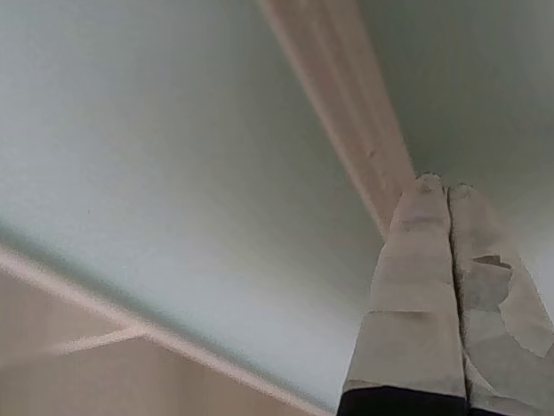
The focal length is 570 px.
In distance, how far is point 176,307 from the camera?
306mm

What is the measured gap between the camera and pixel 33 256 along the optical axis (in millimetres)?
250

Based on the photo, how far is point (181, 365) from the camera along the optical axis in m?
0.963

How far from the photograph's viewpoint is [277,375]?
39.2 centimetres

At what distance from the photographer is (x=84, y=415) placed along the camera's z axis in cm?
99.0

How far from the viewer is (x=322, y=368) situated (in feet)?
1.291

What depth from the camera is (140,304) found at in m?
0.291

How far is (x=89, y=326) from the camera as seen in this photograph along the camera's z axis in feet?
1.585
